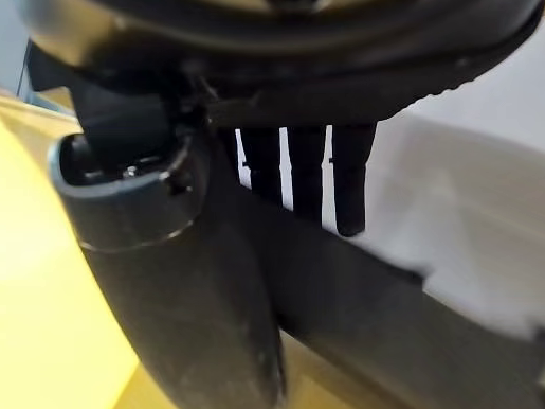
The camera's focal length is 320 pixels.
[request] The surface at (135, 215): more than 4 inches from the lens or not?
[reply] no
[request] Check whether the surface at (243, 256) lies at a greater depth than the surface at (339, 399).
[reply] no
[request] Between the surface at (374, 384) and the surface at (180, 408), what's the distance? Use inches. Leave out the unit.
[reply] 2.2
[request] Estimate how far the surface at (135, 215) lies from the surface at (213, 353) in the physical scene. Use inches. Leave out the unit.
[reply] 1.6
